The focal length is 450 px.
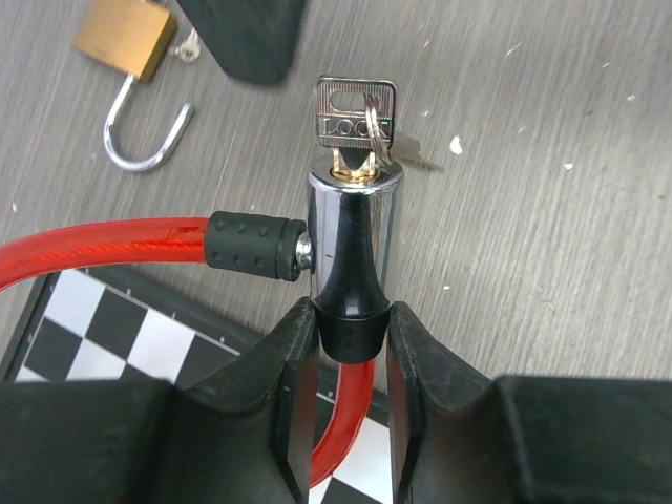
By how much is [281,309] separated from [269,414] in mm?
215

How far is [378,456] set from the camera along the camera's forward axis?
235mm

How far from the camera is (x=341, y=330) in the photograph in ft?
0.410

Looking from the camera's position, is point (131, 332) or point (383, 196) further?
point (131, 332)

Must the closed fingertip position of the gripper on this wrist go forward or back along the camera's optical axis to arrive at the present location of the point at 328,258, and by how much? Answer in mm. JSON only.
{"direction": "back", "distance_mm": 35}

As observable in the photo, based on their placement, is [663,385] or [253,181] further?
[253,181]

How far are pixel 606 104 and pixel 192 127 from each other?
257 millimetres

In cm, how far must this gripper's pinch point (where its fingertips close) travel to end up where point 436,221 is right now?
13.0

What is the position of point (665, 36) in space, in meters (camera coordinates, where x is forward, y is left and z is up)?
(0.239, -0.181, 0.119)

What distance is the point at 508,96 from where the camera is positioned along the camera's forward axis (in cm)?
25.8

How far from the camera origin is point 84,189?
0.331m

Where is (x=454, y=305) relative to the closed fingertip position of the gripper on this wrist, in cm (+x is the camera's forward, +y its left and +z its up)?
(10.4, -6.3, -1.1)

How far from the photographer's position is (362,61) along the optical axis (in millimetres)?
285

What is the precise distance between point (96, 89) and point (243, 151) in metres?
0.132

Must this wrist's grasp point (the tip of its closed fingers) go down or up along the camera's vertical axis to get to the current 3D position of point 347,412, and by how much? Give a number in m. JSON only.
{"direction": "down", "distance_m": 0.035}

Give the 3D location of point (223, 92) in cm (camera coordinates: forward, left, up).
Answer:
(31.0, 7.6, 10.7)

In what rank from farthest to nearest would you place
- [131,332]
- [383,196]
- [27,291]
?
1. [27,291]
2. [131,332]
3. [383,196]

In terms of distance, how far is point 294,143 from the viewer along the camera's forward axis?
11.46 inches

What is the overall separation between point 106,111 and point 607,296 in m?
0.349

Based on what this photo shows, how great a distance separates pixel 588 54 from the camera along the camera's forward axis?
0.249 metres

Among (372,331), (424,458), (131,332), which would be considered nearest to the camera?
(424,458)

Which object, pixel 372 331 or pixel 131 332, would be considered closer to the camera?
pixel 372 331

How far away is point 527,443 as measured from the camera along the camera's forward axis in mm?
33

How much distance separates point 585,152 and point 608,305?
84 millimetres

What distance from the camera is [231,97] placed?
30.8 cm

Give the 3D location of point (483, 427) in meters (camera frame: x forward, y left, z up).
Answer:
(0.043, -0.014, -0.017)

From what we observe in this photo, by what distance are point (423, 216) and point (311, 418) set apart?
0.167 meters
